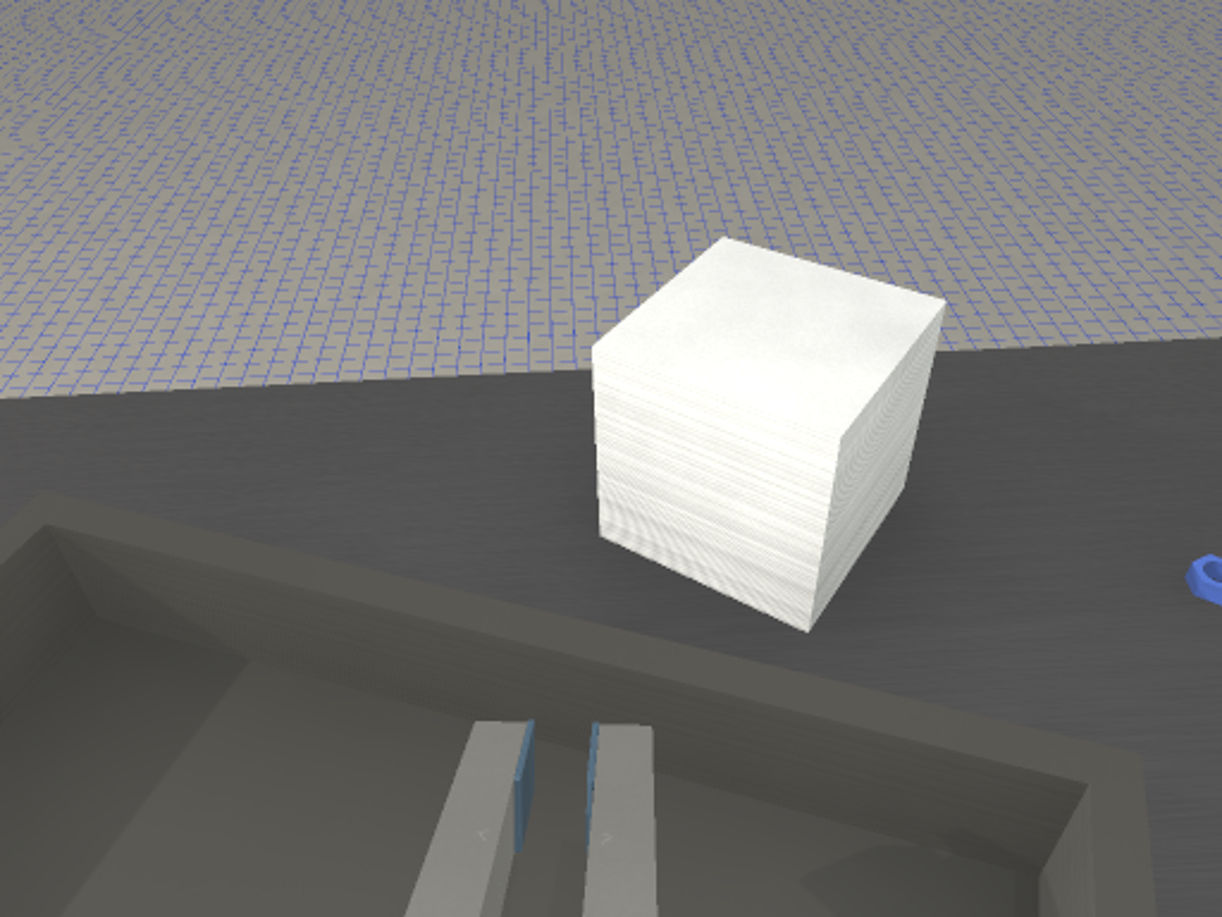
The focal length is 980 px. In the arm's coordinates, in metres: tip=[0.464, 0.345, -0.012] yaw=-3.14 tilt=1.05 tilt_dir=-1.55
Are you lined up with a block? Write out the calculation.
Block: pixel (760, 423)
Where the gripper would land, going straight down: (575, 875)
Error right in the image ≈ 0.033 m
Error up in the image ≈ 0.066 m
Image right, in the arm's axes = (cos(yaw), sin(yaw)) = (cos(-3.14), sin(-3.14)) = (-1.000, -0.002)
Image up, in the arm's axes = (-sin(yaw), cos(yaw)) = (0.002, -1.000)
Move = error right · image right + error up · image up = 0.033 · (-1.000, -0.002) + 0.066 · (0.002, -1.000) = (-0.033, -0.066) m
New position = tip + move = (0.464, 0.345) + (-0.033, -0.066) = (0.431, 0.279) m
Distance to move = √((-0.033)² + (-0.066)²) = 0.074 m
Lined up (within 0.02 m)? 0.074 ≥ 0.02, so no
